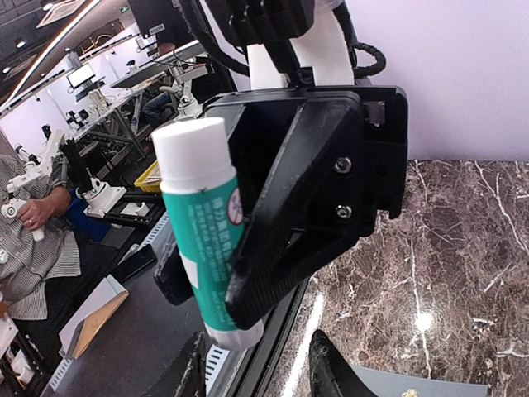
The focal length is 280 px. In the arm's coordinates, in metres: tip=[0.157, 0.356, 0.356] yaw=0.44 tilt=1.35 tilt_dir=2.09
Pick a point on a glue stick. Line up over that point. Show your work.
Glue stick: pixel (202, 223)
Going straight down, the gripper lands at: (257, 343)
Offset right in the image ~ 0.004 m
Offset up in the image ~ 0.007 m
Image right, in the arm's axes = (cos(yaw), sin(yaw)) = (cos(0.44), sin(0.44)) = (0.905, 0.426)
Image up, in the arm's axes = (-sin(yaw), cos(yaw)) = (-0.426, 0.905)
Move = offset right * image right + offset up * image up = 0.004 * (0.905, 0.426) + 0.007 * (-0.426, 0.905) = (0.001, 0.008) m
Goal = tip + move = (0.157, 0.356) + (0.001, 0.008) = (0.158, 0.364) m
Distance to move = sqrt(0.001**2 + 0.008**2) = 0.008 m
Lined up already (within 0.02 m)? 0.008 < 0.02, so yes
